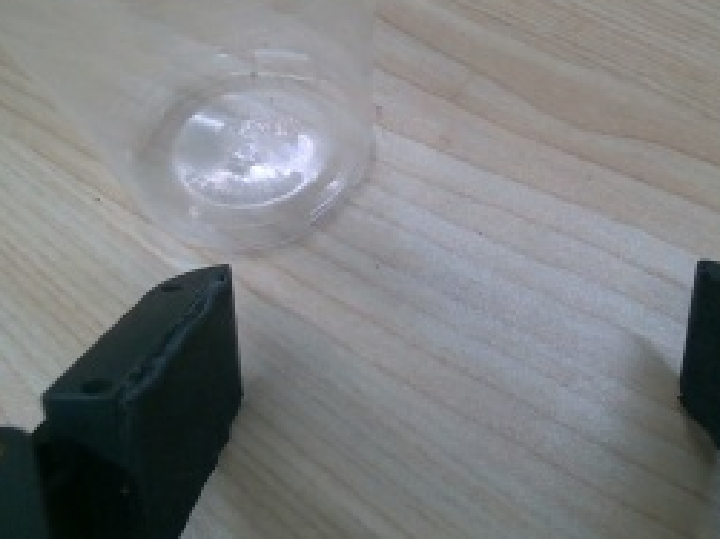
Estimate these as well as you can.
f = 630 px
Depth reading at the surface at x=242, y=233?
Approx. 4.7 in
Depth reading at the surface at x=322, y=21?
Approx. 5.8 in
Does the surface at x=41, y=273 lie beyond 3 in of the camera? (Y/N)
Y
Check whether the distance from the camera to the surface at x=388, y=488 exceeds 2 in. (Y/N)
Y
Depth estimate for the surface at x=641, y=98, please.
Approx. 5.1 in
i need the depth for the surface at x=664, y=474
Approx. 3.7 in
